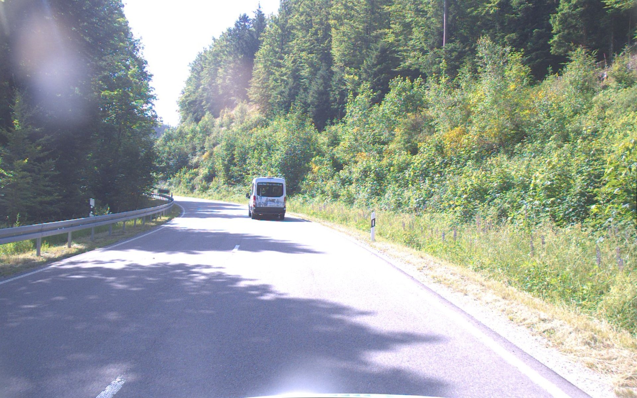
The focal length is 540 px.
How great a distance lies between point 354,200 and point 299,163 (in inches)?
946

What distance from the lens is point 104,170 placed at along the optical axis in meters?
39.2

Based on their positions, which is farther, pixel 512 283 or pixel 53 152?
pixel 53 152

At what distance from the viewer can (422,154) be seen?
31864 millimetres

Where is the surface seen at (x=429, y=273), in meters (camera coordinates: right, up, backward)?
(2.15, -1.50, -10.92)

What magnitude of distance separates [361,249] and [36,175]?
12.7 m

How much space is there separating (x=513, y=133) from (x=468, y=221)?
8.43 metres

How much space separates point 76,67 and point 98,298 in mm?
22226

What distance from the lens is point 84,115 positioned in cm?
2585

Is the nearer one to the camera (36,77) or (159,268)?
(159,268)

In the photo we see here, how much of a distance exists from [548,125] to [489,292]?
17.4 metres

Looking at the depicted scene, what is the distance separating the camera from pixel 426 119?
3775 centimetres

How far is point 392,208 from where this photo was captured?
96.3ft

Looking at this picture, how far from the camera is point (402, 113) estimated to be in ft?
142

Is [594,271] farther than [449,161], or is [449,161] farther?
[449,161]

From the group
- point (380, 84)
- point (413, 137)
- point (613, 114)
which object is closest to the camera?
point (613, 114)

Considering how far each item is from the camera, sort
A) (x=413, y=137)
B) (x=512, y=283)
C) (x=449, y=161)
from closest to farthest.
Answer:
(x=512, y=283) < (x=449, y=161) < (x=413, y=137)

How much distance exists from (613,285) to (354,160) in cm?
4189

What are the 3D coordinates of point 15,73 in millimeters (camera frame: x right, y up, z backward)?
(-13343, 5034, -23217)

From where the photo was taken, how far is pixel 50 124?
23.1 metres

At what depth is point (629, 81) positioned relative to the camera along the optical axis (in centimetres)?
2890

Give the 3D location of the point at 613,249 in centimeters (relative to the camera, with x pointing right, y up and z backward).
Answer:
(407, -72, -752)

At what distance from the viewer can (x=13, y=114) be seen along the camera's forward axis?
2177 centimetres
